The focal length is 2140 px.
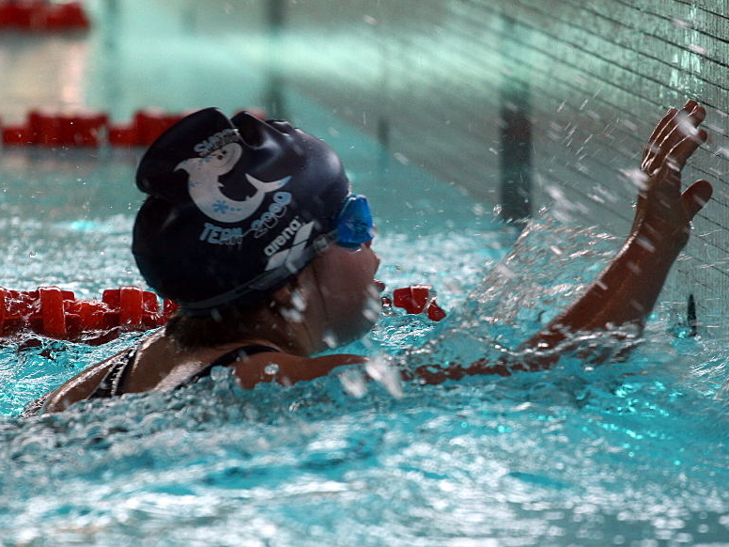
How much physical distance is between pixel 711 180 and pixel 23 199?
578 cm

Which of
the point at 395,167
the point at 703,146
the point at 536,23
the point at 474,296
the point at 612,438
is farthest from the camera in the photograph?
the point at 395,167

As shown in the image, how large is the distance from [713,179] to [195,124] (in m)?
2.34

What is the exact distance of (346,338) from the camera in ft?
12.1

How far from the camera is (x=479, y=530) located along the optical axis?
2.47m

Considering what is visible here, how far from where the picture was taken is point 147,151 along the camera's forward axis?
11.3ft

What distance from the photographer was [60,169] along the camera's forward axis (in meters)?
12.5

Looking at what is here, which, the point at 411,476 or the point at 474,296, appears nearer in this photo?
the point at 411,476

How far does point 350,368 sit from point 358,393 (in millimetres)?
93

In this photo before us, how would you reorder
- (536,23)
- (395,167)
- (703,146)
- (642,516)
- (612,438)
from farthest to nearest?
(395,167) → (536,23) → (703,146) → (612,438) → (642,516)

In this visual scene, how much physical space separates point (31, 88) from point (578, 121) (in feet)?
33.4

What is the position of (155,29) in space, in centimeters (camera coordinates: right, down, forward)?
(-267, -312, 2734)

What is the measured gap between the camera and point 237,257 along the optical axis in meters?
3.36

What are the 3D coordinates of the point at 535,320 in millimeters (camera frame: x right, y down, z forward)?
(364, 101, 4543)

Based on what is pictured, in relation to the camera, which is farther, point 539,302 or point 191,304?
point 539,302

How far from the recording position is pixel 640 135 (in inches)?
258

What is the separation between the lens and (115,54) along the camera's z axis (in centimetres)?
2244

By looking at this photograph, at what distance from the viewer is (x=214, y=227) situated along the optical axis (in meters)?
3.32

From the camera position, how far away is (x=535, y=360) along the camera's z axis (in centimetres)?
351

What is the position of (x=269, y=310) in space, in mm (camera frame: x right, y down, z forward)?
(-155, 60, 3482)

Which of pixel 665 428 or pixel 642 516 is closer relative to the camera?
pixel 642 516

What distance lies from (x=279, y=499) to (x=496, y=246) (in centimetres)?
631

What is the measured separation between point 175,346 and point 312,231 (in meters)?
0.29
